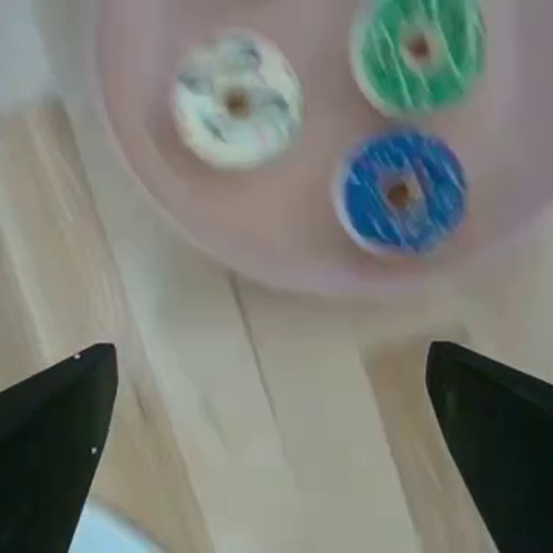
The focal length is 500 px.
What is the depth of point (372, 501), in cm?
21.2
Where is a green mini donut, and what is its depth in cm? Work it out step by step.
Location: (417, 40)
Edge pixels: (352, 57), (484, 57)
Span in pixels = 484 - 352 = 132 px
Physical span ≈ 4.5 cm
Depth = focal length × physical span / span in pixels = 500 × 4.5 / 132 = 17.0 cm
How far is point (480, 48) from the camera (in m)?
0.172
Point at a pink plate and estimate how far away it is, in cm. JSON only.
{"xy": [255, 215], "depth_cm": 18.9}
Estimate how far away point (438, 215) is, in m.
0.179
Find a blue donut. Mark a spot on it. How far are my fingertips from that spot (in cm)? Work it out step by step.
Where the fingertips would meet: at (277, 368), depth ≈ 11.0 cm
Blue donut: at (400, 198), depth ≈ 17.9 cm
Forward = object depth - fingertip depth = 17.9 - 11.0 = 6.9 cm
Right of the fingertips ≈ 5.1 cm
Down from the fingertips ≈ -4.9 cm
Distance = √(forward² + right² + down²) = √(6.9² + 5.1² + (-4.9)²) = 9.9 cm
